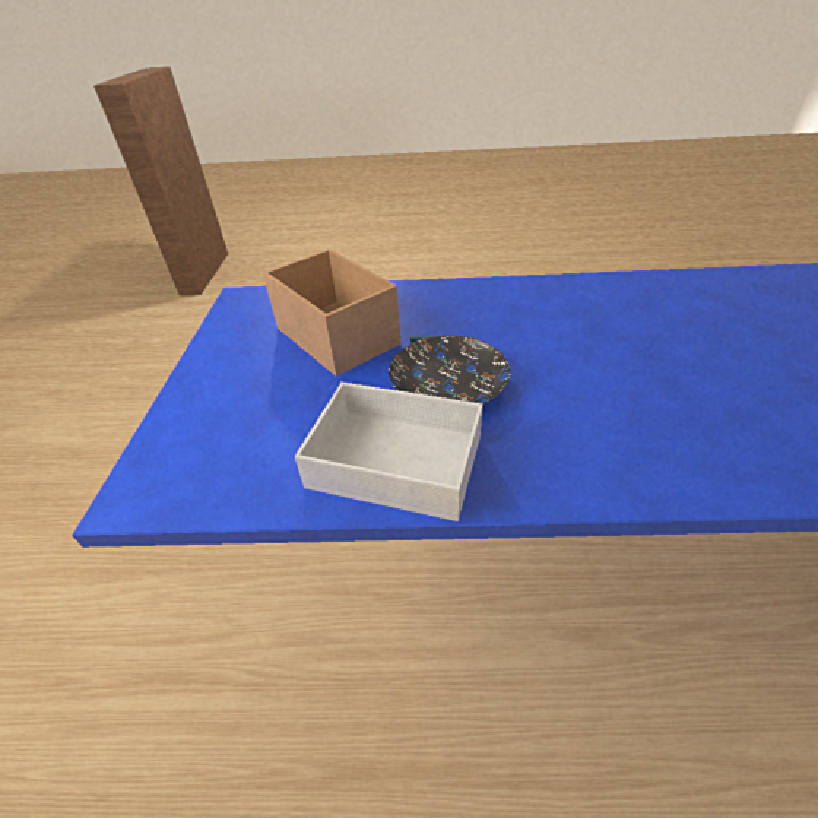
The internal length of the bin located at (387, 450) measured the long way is 191 mm.
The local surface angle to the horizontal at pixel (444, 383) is 0 deg.
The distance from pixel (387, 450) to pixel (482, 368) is 225 mm.
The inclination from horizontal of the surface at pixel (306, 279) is 90 deg.
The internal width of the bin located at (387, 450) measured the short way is 137 mm.
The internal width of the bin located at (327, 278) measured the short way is 124 mm.
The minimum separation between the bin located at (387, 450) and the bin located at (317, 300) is 93 mm.
